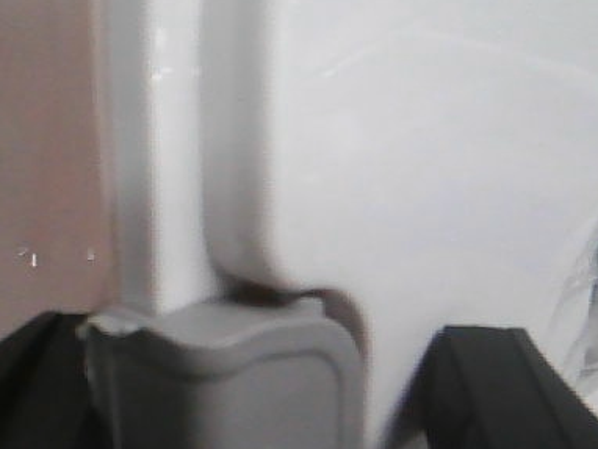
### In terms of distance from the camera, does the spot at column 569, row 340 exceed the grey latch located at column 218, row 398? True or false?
True

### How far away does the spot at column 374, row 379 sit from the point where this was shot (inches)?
About 4.4 inches

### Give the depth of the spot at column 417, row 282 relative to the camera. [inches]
About 4.5 inches

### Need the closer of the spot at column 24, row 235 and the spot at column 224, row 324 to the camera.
The spot at column 224, row 324

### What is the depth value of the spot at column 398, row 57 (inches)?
About 3.8 inches

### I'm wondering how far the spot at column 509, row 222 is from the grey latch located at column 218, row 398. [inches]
About 2.1 inches

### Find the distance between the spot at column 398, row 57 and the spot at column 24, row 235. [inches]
About 2.4 inches

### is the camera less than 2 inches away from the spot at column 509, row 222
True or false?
False

